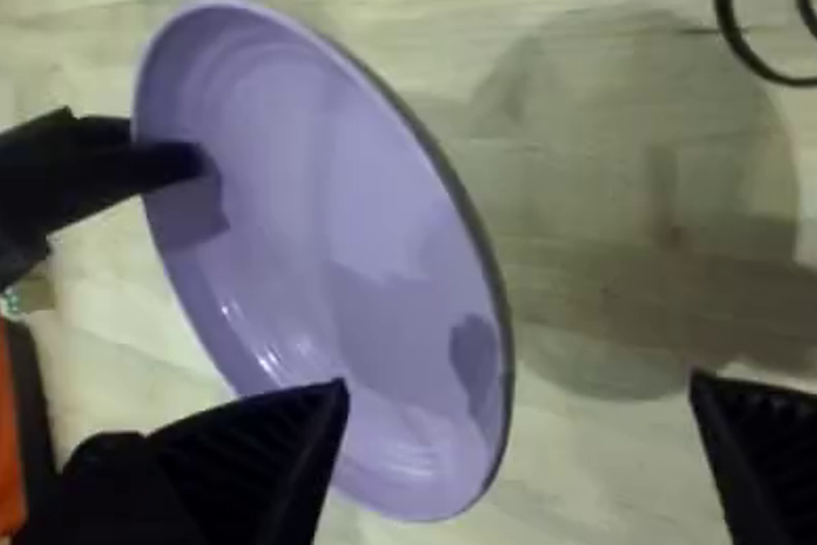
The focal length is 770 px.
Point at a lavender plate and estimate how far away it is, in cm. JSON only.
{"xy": [323, 250], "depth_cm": 26.4}
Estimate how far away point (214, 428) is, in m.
0.165
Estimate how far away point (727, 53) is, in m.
0.308
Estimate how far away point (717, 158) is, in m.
0.319
